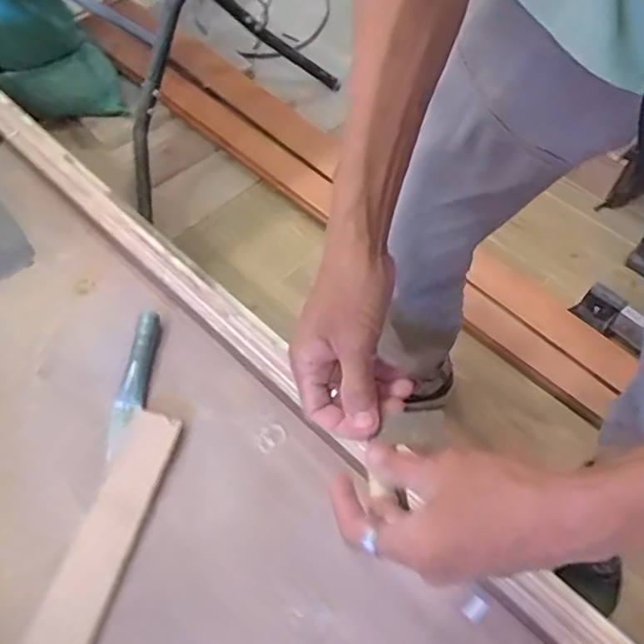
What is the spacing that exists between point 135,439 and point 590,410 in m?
0.808

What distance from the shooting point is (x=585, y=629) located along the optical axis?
1.807ft

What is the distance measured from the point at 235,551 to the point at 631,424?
46.2 centimetres

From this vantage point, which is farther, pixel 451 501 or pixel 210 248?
pixel 210 248

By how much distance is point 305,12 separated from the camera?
1848 mm

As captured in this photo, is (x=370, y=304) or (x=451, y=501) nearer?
(x=451, y=501)

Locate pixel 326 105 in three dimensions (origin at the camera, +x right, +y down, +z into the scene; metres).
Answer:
(0.012, -0.589, 1.578)

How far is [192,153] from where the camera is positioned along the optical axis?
4.775 feet

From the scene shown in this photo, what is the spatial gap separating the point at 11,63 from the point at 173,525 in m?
1.218

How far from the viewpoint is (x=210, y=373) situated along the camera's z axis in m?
0.722

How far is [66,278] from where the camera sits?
807 mm

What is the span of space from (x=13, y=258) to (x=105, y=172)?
2.299ft

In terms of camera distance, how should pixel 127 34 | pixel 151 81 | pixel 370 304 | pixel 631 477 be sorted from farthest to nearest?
pixel 127 34, pixel 151 81, pixel 370 304, pixel 631 477

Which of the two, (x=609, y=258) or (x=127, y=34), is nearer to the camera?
(x=609, y=258)

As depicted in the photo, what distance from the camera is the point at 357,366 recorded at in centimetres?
37.2

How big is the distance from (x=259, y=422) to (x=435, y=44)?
0.452 meters

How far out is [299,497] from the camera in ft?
2.009

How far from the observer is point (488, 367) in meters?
1.115

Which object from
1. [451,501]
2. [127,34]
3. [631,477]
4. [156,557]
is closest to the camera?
[631,477]

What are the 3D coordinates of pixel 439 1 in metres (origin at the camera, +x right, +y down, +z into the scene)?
(0.074, -0.201, 0.365)

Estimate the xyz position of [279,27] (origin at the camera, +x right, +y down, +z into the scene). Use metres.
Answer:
(-0.129, -0.905, 1.786)

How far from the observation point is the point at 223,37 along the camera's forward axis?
162.5 centimetres

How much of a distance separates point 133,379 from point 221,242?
0.672 meters
